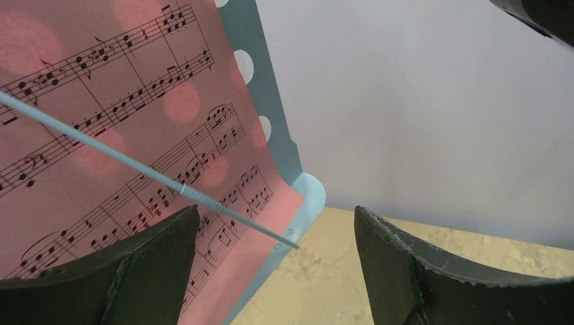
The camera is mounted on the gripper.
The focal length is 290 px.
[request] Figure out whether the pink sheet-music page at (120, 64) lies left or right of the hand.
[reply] Left.
